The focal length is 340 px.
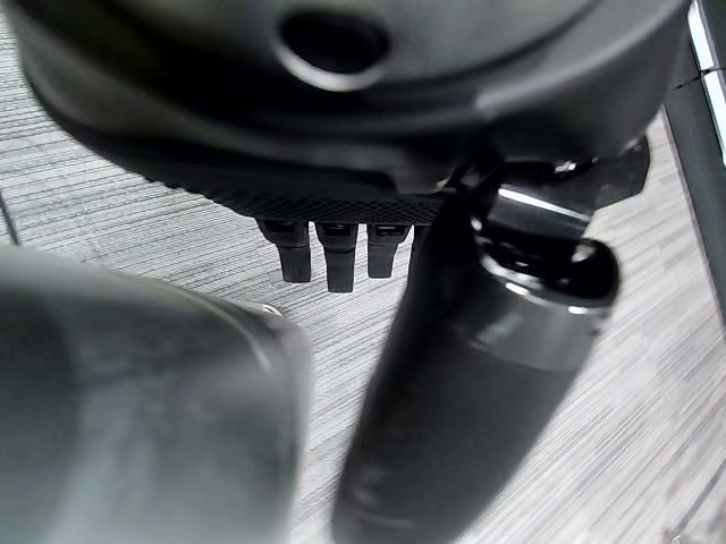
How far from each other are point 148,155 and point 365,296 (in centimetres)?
56.5

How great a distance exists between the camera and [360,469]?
0.261 ft

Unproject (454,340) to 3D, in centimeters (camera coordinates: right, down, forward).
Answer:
(1.3, 1.0, 6.1)

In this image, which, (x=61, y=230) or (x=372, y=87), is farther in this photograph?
(x=61, y=230)

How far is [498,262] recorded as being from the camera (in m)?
0.056

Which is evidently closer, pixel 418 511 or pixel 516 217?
pixel 516 217

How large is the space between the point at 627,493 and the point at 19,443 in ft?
4.098

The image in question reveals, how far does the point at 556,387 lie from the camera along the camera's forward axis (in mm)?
64

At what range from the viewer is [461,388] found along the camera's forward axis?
0.063 metres

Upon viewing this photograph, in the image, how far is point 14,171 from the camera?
0.430 m

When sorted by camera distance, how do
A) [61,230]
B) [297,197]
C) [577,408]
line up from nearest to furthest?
[297,197]
[61,230]
[577,408]

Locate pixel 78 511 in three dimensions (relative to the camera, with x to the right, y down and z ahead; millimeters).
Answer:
(-135, 102, 152)

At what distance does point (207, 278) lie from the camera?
0.521 meters

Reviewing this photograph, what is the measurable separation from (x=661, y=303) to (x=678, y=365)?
0.210 metres

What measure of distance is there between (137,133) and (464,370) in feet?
0.222

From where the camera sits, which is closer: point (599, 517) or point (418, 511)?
point (418, 511)

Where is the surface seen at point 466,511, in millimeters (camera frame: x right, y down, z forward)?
(18, 47, 72)

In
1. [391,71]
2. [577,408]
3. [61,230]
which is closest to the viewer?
[391,71]

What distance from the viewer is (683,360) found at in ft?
3.625

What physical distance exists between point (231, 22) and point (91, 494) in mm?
213

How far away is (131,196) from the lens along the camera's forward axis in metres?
0.485

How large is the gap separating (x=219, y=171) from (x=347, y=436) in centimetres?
60.6

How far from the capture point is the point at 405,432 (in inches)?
2.76
